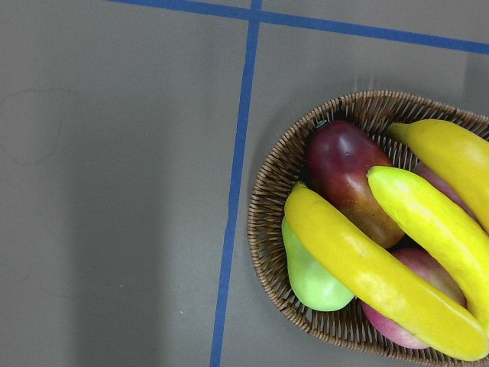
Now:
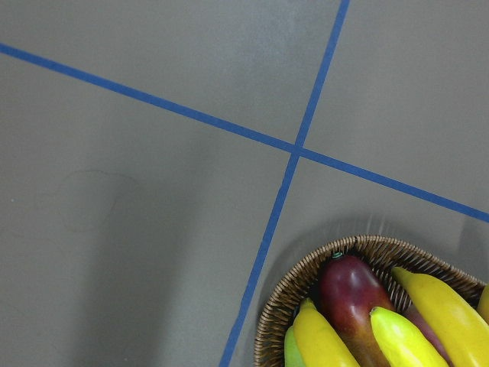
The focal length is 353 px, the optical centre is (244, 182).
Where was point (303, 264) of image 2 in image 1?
[284, 142]
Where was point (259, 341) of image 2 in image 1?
[252, 235]
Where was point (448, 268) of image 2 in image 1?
[453, 111]
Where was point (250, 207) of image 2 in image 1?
[214, 96]
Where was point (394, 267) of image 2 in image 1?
[391, 125]
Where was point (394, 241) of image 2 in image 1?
[385, 93]
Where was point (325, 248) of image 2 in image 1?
[305, 119]
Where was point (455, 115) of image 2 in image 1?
out of view
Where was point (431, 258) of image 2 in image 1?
[431, 104]
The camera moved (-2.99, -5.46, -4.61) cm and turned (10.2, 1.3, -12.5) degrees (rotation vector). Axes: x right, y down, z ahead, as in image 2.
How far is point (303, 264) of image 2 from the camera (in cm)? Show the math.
Same point in image 1: (284, 142)
Lens distortion: small
With the camera's turn undone = (284, 142) rotated by (-10.2, -1.3, 12.5) degrees = (277, 213)
Shift in y = 213 - 264 = -51 px
Pixels from centre = 213 - 182 = 31 px
Depth = (focal length * move down - pixels from centre * move ahead) / shift = (353 * (-5.46) - 31 * (-4.61)) / (-51) = (-1927.38 - (-142.91)) / (-51) = -1784.47 / (-51) = 35.0 cm
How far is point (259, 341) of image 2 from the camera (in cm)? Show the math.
Same point in image 1: (252, 235)
Lens distortion: small
With the camera's turn undone = (252, 235) rotated by (-10.2, -1.3, 12.5) degrees = (225, 301)
Shift in y = 301 - 341 = -40 px
Pixels from centre = 301 - 182 = 119 px
Depth = (focal length * move down - pixels from centre * move ahead) / shift = (353 * (-5.46) - 119 * (-4.61)) / (-40) = (-1927.38 - (-548.59)) / (-40) = -1378.79 / (-40) = 34.5 cm
